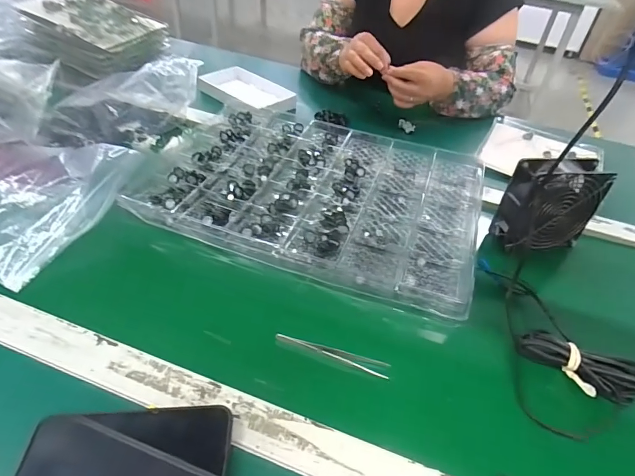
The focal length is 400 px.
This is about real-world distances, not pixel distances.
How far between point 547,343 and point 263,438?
286 millimetres

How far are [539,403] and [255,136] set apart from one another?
1.748 feet

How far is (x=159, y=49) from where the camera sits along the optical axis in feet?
2.894

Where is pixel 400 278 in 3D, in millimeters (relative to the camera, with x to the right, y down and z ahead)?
(97, 47, 457)

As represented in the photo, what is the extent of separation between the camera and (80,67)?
2.546 feet

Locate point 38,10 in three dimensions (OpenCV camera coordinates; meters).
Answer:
(-0.506, -0.413, 0.751)

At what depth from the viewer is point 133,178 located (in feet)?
1.764

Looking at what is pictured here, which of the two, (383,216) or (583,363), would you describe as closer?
(583,363)

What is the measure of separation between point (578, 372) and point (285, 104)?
613 mm

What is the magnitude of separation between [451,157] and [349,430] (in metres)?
0.477

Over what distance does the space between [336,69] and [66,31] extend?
49.5cm

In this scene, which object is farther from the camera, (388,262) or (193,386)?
(388,262)

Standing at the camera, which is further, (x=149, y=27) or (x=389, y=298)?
(x=149, y=27)

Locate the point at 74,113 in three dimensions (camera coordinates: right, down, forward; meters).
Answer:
(-0.386, -0.199, 0.656)

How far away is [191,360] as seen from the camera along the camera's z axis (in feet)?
2.138

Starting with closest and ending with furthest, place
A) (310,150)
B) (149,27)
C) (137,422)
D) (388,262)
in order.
(137,422), (388,262), (310,150), (149,27)

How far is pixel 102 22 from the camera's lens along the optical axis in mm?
795

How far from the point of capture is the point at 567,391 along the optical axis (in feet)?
1.264

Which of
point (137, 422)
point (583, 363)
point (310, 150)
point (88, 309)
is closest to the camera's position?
point (137, 422)

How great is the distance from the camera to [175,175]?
0.556 m

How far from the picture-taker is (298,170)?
23.21 inches

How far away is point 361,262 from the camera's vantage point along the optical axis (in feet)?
1.551

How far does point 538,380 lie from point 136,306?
0.508 metres
